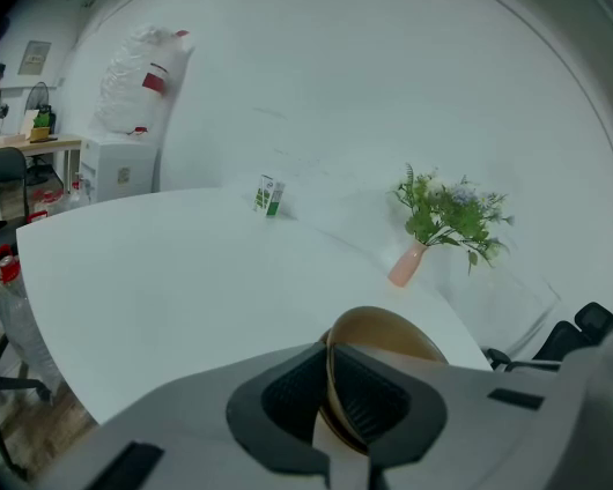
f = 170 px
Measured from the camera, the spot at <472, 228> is 0.258m away.
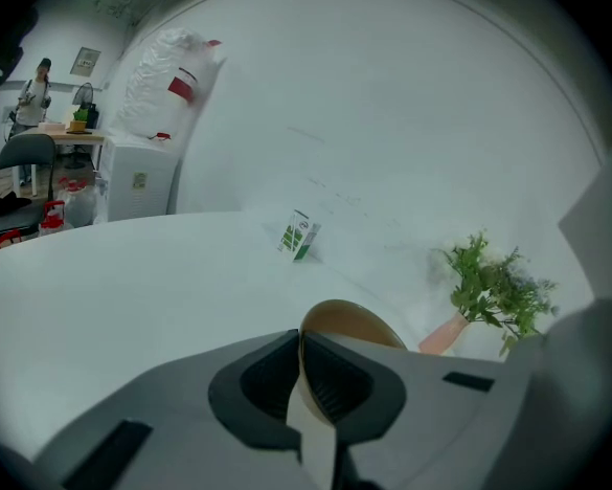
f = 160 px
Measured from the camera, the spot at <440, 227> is 0.354m away.
